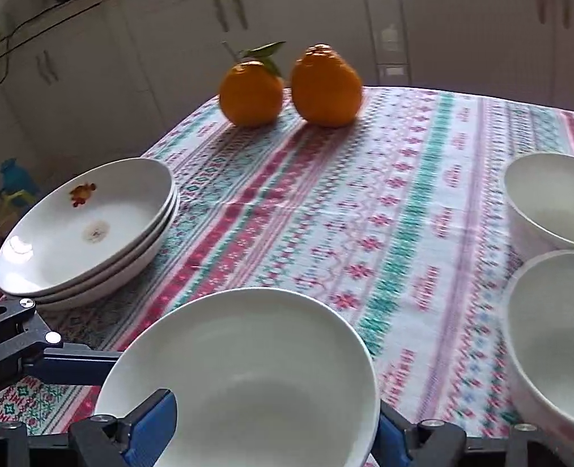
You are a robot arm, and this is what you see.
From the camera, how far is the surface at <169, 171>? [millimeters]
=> Approx. 350 mm.
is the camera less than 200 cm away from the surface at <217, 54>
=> Yes.
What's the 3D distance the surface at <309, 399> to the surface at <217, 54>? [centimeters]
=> Approx. 119.4 cm.
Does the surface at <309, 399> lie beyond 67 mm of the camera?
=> Yes.
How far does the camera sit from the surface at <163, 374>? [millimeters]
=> Approx. 157 mm.
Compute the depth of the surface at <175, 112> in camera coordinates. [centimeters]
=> Approx. 136.0 cm.
